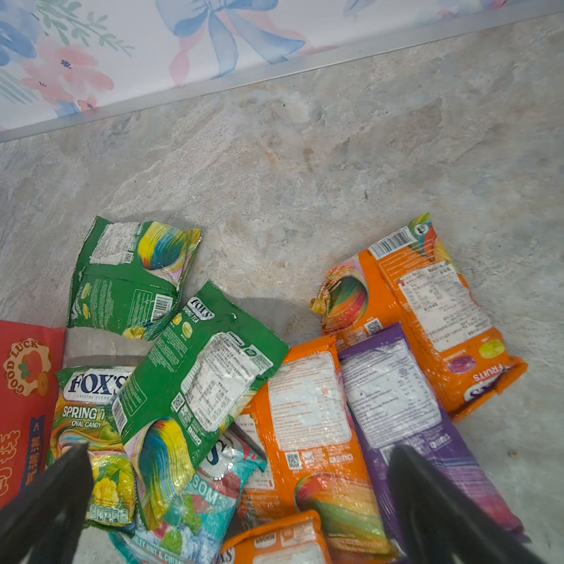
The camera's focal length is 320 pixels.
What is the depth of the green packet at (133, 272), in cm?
34.0
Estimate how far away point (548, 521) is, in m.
0.222
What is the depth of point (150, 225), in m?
0.366
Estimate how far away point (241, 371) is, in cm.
26.5
